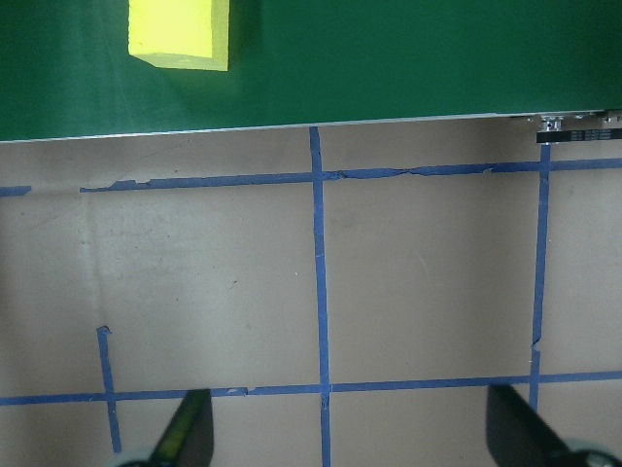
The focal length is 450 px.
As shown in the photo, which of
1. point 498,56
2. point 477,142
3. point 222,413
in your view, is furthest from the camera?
point 222,413

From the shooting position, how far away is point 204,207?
0.480 metres

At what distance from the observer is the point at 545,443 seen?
0.363 ft

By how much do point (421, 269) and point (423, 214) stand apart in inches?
2.41

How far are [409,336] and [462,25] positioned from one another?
31.7cm

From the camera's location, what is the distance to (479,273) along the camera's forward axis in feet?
1.616

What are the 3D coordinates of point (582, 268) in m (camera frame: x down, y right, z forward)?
(0.039, 0.293, 0.492)

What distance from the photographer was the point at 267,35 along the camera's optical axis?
14.86 inches

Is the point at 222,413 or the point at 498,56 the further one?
the point at 222,413

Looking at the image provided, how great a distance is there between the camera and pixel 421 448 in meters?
0.528

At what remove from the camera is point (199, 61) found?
35.8 cm

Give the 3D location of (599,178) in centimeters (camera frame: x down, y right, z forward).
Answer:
(-5.7, 30.1, 47.5)

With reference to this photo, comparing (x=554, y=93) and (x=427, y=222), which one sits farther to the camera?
(x=427, y=222)

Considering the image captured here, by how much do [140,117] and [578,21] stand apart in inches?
15.12

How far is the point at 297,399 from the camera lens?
518 millimetres

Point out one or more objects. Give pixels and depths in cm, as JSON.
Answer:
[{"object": "yellow block", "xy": [179, 35], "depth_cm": 33.9}]

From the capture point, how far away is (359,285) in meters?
0.495

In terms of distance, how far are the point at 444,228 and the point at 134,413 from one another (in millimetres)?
412
